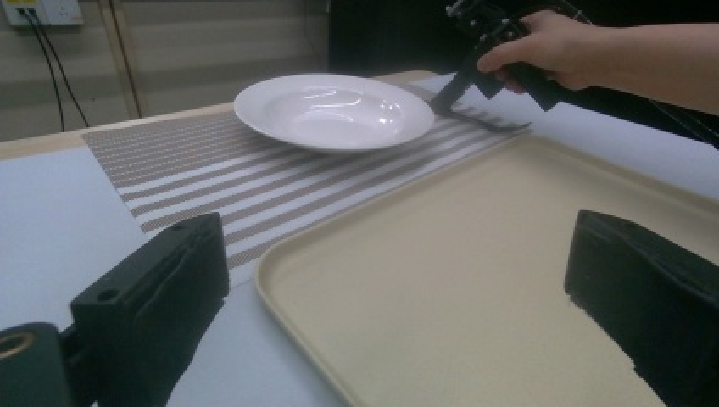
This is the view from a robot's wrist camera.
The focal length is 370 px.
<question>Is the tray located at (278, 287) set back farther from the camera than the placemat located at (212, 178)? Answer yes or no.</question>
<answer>No</answer>
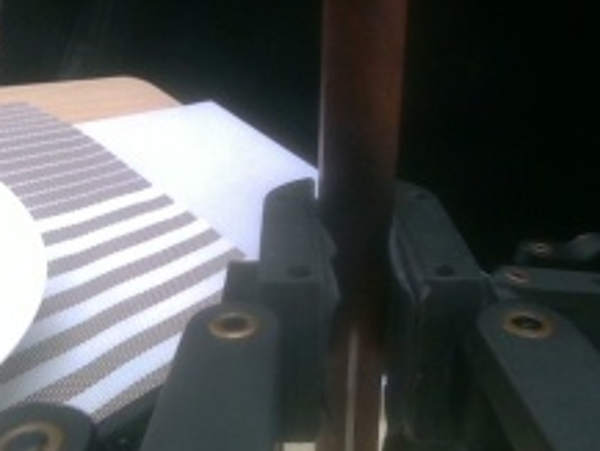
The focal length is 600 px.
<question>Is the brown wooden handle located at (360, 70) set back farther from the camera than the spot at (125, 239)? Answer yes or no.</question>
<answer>No</answer>
